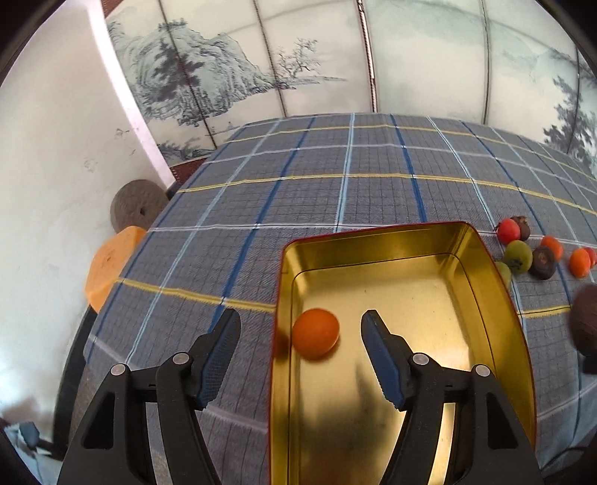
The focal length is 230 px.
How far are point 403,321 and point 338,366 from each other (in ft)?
0.215

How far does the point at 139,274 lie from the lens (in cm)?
28.0

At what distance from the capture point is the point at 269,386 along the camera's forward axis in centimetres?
11.8

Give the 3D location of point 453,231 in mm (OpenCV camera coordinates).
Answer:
(140, -19, 174)

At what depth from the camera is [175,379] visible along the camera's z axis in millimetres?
60

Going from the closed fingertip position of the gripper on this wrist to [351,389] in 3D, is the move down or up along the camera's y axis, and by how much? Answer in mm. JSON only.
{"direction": "down", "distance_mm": 69}

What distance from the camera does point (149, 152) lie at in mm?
1296

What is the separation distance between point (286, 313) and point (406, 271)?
4.70 inches

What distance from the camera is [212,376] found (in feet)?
0.243

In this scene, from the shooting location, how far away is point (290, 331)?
0.595 ft

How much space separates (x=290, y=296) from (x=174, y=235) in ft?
0.770

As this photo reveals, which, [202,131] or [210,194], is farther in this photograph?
[202,131]

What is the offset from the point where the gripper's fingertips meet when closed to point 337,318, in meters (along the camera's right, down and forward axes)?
(0.029, 0.016, 0.041)

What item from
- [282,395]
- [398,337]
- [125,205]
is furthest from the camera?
[125,205]

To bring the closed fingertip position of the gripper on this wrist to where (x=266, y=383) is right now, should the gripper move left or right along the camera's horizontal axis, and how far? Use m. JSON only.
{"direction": "left", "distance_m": 0.027}

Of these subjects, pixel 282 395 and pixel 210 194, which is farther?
pixel 210 194

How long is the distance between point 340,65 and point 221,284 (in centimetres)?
92.1

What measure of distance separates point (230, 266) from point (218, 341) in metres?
0.174

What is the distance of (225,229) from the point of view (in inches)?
11.71

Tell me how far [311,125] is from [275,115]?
693mm

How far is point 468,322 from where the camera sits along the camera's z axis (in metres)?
0.155

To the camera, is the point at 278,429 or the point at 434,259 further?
the point at 434,259

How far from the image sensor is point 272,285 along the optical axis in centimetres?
22.6

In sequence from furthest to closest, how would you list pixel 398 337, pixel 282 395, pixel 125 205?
pixel 125 205, pixel 282 395, pixel 398 337

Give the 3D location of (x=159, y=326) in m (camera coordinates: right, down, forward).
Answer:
(-0.160, 0.084, 0.216)

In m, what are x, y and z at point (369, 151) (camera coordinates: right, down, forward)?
(0.123, -0.178, 0.363)

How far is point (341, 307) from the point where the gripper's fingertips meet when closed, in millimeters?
76
